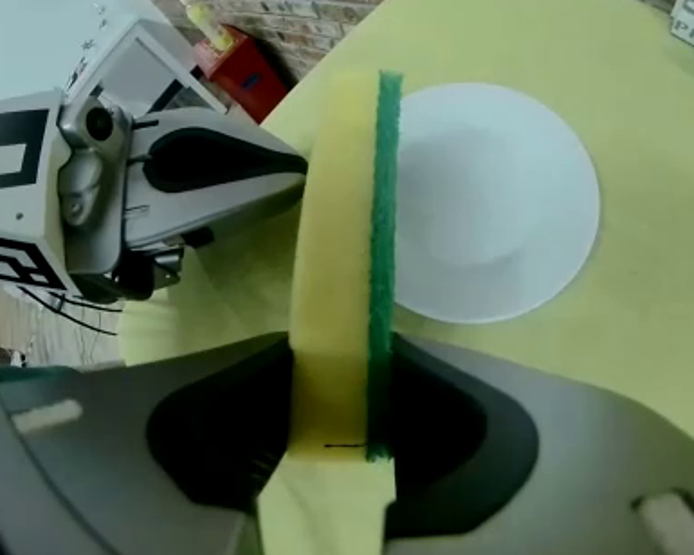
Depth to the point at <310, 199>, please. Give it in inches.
About 3.9 in.
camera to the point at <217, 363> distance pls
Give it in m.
About 0.071 m.
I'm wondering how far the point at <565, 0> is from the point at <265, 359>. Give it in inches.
About 14.2 in.
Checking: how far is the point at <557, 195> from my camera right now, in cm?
About 12.5 cm.
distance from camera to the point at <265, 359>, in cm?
About 8.1 cm.
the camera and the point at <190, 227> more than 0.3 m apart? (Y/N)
N.
